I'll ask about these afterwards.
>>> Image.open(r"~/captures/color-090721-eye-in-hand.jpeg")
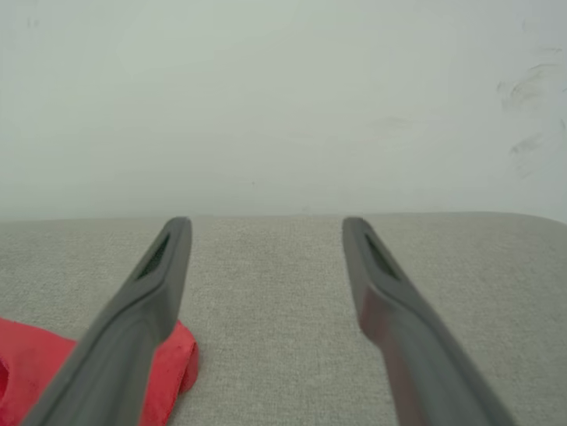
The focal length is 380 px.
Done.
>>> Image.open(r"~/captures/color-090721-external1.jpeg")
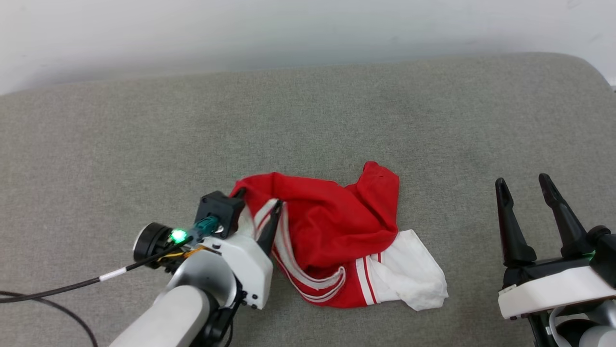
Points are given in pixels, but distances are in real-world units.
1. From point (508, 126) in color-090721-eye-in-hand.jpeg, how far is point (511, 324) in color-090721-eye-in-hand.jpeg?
398mm
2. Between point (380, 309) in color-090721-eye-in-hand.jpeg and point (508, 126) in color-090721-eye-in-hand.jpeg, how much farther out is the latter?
525mm
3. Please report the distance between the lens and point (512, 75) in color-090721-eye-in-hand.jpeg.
568mm
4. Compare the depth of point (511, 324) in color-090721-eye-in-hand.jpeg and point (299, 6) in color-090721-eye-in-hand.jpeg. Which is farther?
point (299, 6) in color-090721-eye-in-hand.jpeg
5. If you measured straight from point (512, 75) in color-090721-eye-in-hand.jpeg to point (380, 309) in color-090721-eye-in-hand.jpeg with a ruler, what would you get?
623mm
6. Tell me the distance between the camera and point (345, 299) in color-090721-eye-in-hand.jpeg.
346mm
